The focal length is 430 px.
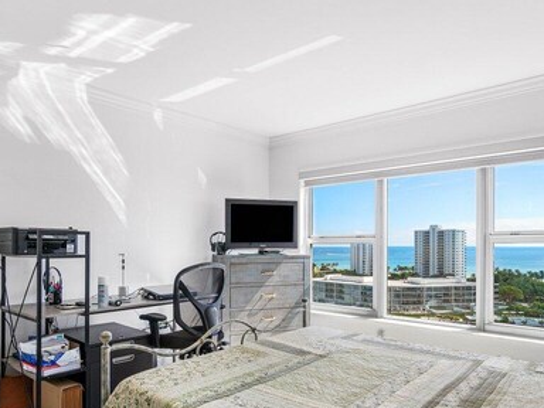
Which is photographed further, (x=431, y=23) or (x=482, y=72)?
(x=482, y=72)

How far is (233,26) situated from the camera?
8.58ft

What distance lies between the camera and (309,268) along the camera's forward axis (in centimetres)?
444

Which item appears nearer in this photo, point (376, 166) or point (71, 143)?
point (71, 143)

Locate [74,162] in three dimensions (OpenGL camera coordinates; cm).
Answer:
(-161, 33, -353)

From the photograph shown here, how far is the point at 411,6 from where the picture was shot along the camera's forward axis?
2.40m

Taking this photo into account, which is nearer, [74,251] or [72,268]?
[74,251]

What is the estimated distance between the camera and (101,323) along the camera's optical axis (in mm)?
3449

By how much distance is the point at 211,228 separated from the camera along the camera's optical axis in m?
4.56

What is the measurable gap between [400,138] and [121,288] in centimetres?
288

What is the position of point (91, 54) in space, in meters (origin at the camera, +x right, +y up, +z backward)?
(-1.24, 1.01, -3.03)

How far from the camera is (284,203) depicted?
177 inches

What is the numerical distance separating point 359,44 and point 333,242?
2.42 meters

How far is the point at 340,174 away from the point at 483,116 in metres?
1.43

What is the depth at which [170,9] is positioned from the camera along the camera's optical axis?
244 centimetres

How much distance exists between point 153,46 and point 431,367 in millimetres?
2537

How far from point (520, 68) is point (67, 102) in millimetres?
3453

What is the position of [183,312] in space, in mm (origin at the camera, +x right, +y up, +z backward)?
(-681, -838, -3227)

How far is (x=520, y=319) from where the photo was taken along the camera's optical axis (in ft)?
11.5

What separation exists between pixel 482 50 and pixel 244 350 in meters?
2.43

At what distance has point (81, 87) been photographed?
3587mm

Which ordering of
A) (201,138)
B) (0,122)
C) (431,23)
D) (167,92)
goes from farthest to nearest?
(201,138) → (167,92) → (0,122) → (431,23)

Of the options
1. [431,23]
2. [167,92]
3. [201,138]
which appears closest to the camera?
[431,23]
